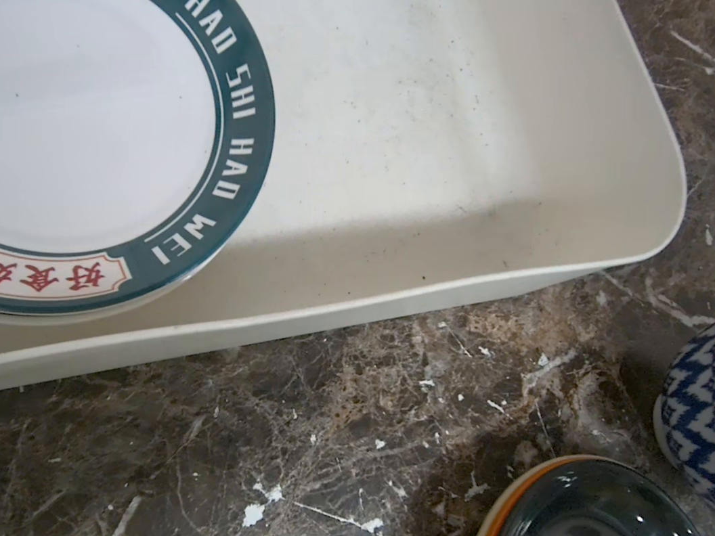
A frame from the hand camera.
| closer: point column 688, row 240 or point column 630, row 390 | point column 630, row 390 |
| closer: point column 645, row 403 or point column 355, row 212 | point column 355, row 212 |
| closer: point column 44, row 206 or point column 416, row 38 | point column 44, row 206 |
